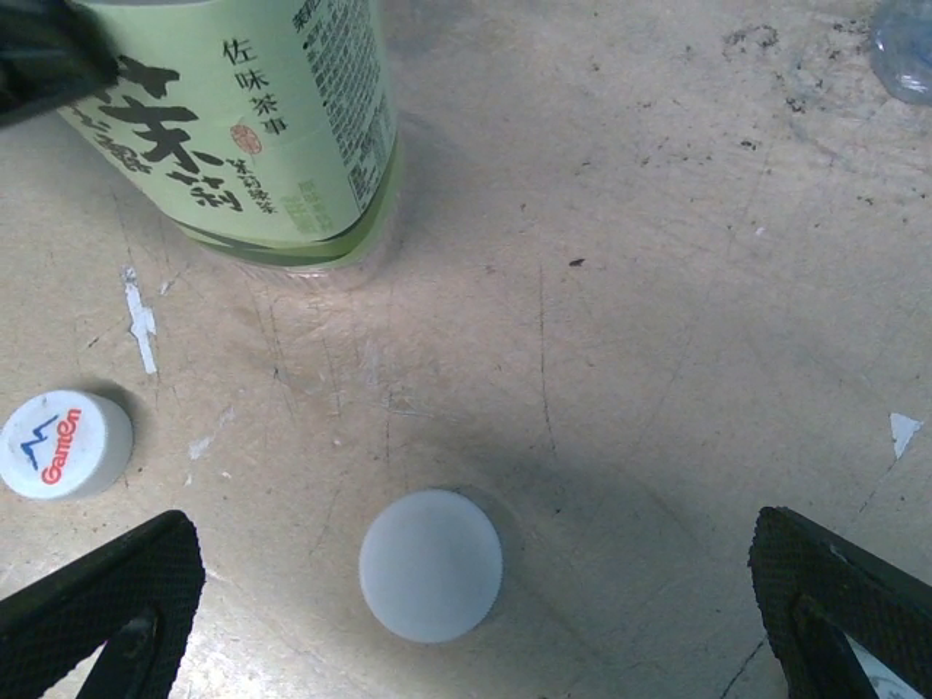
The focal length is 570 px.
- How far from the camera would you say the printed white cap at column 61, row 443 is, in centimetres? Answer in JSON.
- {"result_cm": 16.1}
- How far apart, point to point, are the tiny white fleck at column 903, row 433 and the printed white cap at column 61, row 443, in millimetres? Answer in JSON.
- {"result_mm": 252}
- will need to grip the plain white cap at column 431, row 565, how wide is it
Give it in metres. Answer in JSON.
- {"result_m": 0.039}
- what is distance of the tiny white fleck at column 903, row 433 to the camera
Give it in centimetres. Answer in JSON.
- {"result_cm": 17.5}
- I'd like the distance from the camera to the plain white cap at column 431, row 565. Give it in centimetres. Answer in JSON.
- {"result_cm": 15.7}
